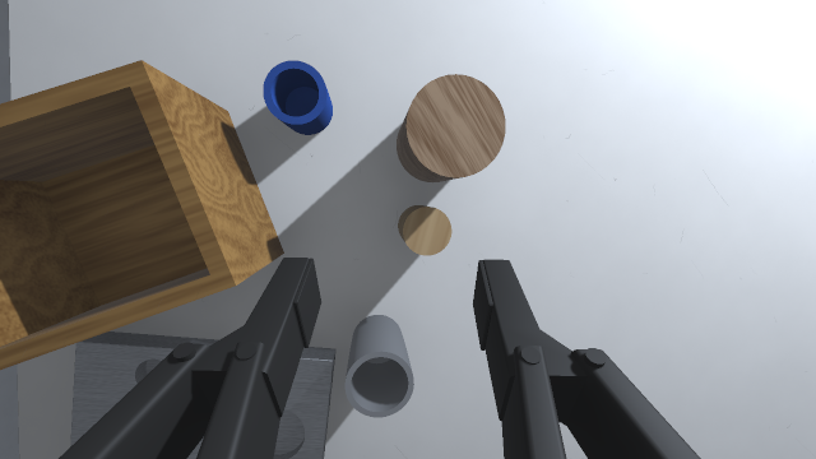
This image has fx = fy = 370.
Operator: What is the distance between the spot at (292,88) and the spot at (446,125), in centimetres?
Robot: 11
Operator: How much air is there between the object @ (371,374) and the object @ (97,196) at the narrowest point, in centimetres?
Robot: 7
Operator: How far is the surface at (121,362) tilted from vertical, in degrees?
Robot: 90
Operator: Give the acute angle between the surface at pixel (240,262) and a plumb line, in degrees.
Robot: 0
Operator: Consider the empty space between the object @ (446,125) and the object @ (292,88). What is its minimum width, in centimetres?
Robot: 4
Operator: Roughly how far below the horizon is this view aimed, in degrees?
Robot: 82
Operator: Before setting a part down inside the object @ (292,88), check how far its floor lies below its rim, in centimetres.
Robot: 3
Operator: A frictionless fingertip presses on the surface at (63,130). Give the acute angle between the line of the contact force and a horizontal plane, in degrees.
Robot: 0
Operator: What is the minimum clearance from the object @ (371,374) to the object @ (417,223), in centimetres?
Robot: 5
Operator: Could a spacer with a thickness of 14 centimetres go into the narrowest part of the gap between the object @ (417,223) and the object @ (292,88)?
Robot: no
